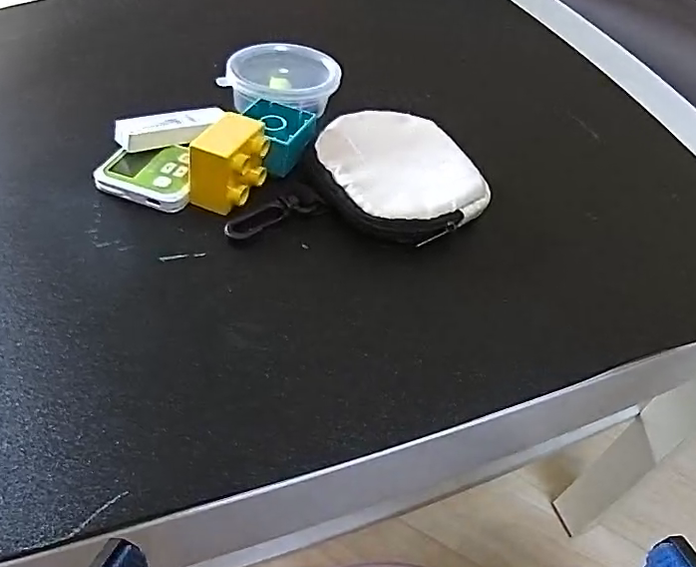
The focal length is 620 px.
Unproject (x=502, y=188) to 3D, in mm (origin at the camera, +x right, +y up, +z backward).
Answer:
(78, 50, -306)

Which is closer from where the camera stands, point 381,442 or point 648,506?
point 381,442

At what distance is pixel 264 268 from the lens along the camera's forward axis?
240 mm

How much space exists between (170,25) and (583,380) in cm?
35.1

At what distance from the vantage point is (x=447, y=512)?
64.6cm

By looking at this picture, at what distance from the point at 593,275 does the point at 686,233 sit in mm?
96

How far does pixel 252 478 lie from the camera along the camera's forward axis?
0.584ft

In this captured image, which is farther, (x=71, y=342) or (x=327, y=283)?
(x=327, y=283)

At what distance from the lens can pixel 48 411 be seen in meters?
0.18

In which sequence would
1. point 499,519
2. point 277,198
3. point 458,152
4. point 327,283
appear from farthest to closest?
point 499,519 → point 458,152 → point 277,198 → point 327,283

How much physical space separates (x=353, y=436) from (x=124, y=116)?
0.22m

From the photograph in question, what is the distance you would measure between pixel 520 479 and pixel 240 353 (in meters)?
0.57

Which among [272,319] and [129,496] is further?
[272,319]

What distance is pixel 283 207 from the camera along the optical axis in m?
0.26

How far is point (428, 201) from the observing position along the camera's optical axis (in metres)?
0.26

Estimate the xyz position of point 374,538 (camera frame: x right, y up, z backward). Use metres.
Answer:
(0.026, -0.271, -0.615)

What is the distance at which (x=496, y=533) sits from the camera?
0.63 meters

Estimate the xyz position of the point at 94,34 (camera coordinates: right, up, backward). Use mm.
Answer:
(-175, 177, -375)

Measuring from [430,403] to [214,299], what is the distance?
0.09 metres

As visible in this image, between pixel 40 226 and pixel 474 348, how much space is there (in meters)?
0.19

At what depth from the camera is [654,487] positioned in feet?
2.29

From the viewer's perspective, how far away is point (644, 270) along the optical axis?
0.923 ft

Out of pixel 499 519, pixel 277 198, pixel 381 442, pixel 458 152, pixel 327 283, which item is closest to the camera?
pixel 381 442
